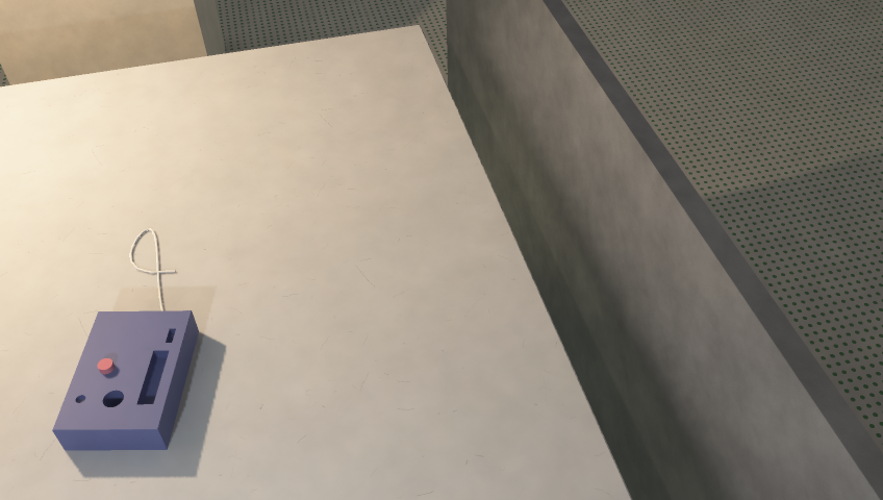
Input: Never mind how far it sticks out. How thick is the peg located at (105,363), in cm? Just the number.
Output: 1.5
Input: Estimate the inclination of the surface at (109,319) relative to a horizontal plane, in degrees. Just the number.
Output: 0
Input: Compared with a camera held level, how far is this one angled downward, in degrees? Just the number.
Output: 45
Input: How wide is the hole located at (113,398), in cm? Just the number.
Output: 2.1
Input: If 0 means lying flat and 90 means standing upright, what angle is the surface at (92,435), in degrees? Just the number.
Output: 90
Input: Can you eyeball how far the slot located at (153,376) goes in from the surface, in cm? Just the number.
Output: 1.2
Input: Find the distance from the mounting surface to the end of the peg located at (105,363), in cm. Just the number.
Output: 0.7
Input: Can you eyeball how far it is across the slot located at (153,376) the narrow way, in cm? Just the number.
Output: 1.7
